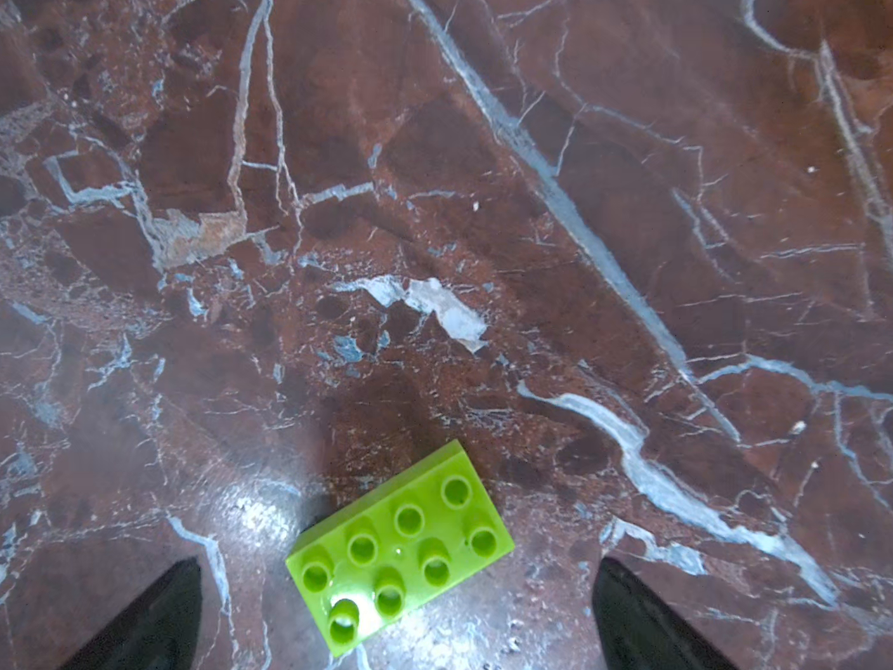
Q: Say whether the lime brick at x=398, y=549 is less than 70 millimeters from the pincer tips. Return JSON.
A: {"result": true}
